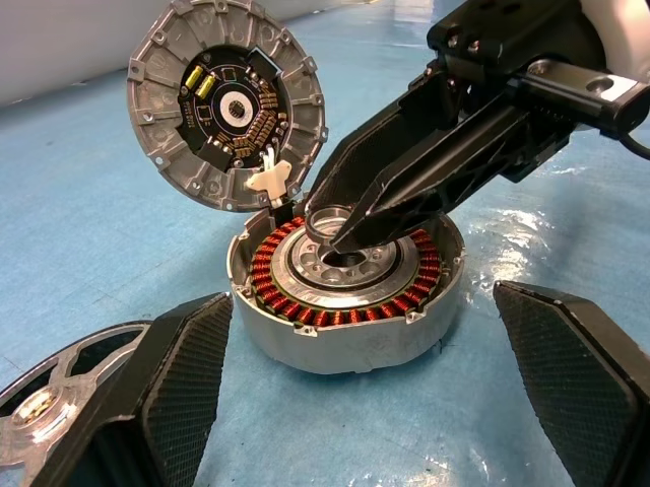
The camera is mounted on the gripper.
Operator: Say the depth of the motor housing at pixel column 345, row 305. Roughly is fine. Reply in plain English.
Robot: It's about 0.14 m away.
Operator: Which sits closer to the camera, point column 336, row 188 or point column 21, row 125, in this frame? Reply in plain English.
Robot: The nearer one is point column 336, row 188.
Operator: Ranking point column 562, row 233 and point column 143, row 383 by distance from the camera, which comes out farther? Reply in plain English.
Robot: Point column 562, row 233, it's more distant.
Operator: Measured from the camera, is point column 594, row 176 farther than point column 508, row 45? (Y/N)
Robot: Y.
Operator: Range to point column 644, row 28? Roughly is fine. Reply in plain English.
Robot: 0.12 m from the camera.
